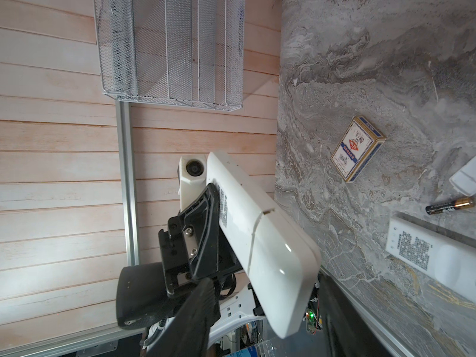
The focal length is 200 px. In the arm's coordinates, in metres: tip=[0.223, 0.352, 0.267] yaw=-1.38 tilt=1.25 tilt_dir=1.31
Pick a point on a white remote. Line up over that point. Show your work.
White remote: at (238, 190)
Going straight down, the gripper lands at: (277, 285)
Gap right in the picture ≈ -0.042 m
Gap up in the picture ≈ 0.040 m
Picture right, in the arm's axes = (cos(yaw), sin(yaw)) = (cos(-1.38), sin(-1.38)) = (0.190, -0.982)
Picture up, in the arm's axes = (-sin(yaw), cos(yaw)) = (0.982, 0.190)
Move = gap right · picture right + gap up · picture up = -0.042 · (0.190, -0.982) + 0.040 · (0.982, 0.190) = (0.031, 0.049) m
Goal = tip + move = (0.223, 0.352) + (0.031, 0.049) = (0.254, 0.401) m
Distance to move = √(0.031² + 0.049²) = 0.058 m
Lined up before the move (within 0.02 m)? 0.058 ≥ 0.02, so no
